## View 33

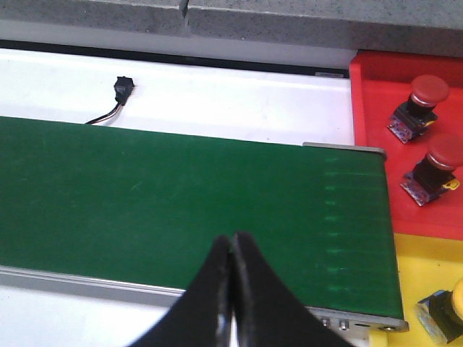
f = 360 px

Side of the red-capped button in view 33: right.
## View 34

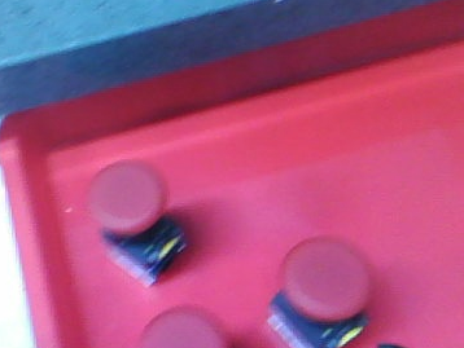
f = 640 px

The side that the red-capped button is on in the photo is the left.
